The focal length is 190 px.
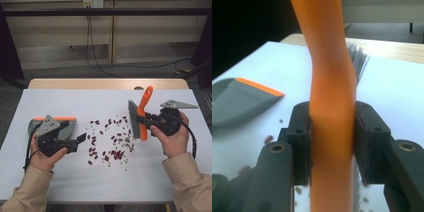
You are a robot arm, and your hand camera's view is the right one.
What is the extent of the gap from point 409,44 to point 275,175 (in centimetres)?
46.1

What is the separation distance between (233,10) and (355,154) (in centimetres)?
101.5

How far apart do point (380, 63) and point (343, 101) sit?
31.7 cm

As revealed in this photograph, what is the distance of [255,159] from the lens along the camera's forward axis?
28.4cm

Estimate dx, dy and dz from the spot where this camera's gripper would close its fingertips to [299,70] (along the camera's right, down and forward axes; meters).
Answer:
(-0.048, -0.088, 0.326)

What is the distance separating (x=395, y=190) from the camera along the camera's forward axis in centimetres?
6.7

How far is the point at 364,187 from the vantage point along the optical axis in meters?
0.215

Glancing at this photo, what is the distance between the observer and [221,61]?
86.6 centimetres

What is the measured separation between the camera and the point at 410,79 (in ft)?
1.055

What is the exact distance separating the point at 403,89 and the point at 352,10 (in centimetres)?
142.5

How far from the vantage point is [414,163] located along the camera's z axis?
6.1cm

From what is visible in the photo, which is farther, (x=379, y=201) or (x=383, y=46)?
(x=383, y=46)

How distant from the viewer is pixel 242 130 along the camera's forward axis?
0.340 m

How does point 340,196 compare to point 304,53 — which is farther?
point 304,53

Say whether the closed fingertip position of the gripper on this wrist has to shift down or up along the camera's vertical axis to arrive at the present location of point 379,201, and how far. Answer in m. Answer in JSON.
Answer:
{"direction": "down", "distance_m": 0.094}

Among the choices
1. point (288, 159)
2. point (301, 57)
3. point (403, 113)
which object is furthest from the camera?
point (301, 57)

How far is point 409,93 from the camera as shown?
300 mm

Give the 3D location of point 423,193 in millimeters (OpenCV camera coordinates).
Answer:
(27, 22, 49)

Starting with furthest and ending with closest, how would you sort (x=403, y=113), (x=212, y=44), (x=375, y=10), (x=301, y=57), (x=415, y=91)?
(x=375, y=10) → (x=212, y=44) → (x=301, y=57) → (x=415, y=91) → (x=403, y=113)

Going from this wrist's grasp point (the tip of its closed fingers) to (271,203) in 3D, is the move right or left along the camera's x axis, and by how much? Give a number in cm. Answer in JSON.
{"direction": "left", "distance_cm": 1.8}

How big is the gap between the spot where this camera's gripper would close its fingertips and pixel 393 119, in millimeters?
189

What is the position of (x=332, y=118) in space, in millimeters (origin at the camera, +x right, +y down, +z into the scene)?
(7, 6, 87)

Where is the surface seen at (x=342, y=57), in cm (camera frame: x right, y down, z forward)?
(1.1, -2.2, 8.6)

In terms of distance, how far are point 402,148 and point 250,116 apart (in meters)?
0.318

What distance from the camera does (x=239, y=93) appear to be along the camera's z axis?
0.427 m

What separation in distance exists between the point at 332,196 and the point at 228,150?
270 millimetres

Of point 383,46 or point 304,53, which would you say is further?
point 304,53
